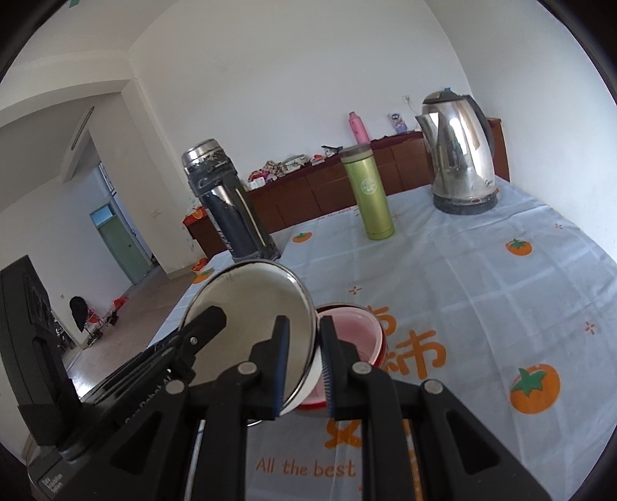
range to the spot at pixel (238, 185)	0.474 m
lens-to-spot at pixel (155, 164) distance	2.684 m
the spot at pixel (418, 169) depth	1.850 m
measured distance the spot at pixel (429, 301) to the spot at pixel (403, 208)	0.320 m
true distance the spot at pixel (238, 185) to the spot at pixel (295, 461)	0.489 m
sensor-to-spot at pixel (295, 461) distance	0.173 m
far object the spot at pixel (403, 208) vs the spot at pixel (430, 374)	The spot at pixel (403, 208)
